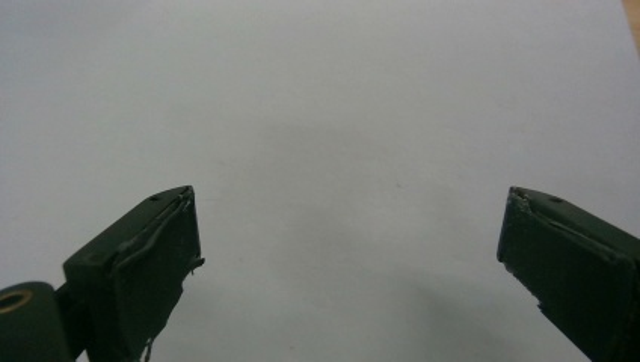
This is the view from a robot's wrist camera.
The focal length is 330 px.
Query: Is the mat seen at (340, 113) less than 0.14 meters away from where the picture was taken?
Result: nope
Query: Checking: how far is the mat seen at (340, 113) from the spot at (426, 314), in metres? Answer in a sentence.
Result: The real-world distance between the mat seen at (340, 113) and the spot at (426, 314) is approximately 0.107 meters.
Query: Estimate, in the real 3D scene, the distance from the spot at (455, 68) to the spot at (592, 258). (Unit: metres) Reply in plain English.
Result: Straight-line distance, the spot at (455, 68) to the spot at (592, 258): 0.156 meters.
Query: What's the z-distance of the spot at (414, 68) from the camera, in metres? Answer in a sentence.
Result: From the viewpoint of this photo, the spot at (414, 68) is 0.196 meters away.
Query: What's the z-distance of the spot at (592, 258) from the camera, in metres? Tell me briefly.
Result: The spot at (592, 258) sits 0.065 meters from the camera.
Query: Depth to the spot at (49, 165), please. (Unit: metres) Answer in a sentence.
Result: Measured from the camera, the spot at (49, 165) is 0.165 meters away.
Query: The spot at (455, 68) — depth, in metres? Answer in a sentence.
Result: The image puts the spot at (455, 68) at a depth of 0.195 meters.
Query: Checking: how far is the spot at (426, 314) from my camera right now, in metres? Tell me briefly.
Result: The spot at (426, 314) sits 0.125 meters from the camera.
